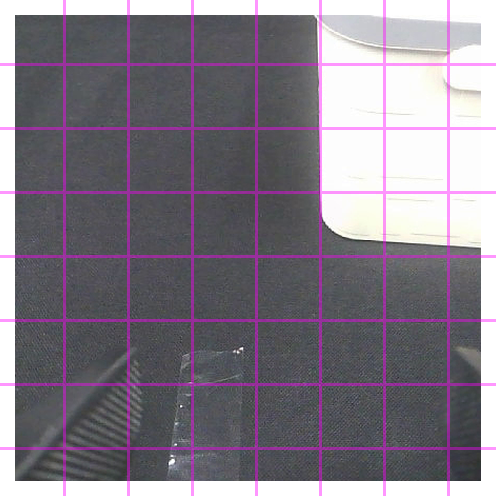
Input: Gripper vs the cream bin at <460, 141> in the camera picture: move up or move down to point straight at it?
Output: up
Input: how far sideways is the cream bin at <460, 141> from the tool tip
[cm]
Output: right: 11.1 centimetres
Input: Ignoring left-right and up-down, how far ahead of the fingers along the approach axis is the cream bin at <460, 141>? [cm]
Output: roughly 23.2 centimetres
